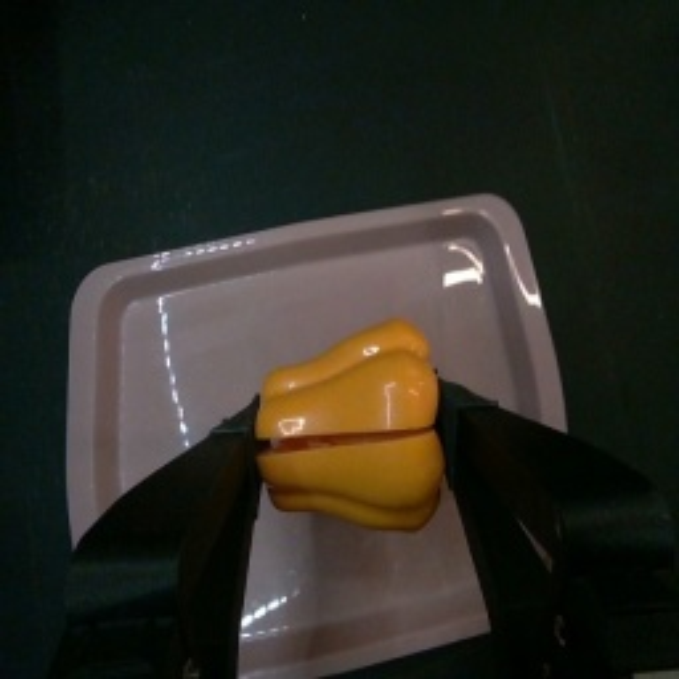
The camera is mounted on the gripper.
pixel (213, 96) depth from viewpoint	8.2 inches.
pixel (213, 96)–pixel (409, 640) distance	8.4 inches.
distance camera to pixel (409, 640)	7.1 inches.
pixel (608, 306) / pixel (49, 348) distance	10.7 inches.
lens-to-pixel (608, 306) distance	8.1 inches.
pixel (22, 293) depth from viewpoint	7.7 inches.
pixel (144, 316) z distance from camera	7.7 inches.
